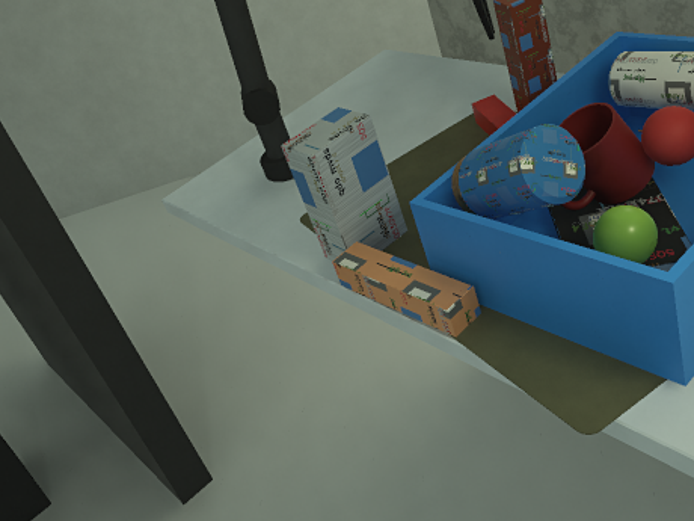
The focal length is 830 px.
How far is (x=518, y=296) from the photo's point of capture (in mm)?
851

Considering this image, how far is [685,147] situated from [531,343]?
0.867 ft

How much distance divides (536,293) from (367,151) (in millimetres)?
277

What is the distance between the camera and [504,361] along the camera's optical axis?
0.836 m

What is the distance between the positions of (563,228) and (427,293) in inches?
6.96

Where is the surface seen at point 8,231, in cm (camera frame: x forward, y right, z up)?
(153.5, -63.7, 5.4)

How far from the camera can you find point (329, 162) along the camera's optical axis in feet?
3.122

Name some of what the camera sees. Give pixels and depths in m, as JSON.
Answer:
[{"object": "jar", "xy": [519, 172], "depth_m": 0.799}, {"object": "mug", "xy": [608, 160], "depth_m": 0.890}]

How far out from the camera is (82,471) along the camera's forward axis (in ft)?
7.189

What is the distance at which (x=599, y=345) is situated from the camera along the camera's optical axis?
802mm

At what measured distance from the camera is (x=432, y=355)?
2.143 metres

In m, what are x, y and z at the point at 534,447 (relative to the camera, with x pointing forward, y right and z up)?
(1.826, 0.405, -0.403)

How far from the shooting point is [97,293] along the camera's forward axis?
5.512 feet

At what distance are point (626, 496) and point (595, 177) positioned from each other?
0.983 metres

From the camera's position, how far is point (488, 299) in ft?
2.940
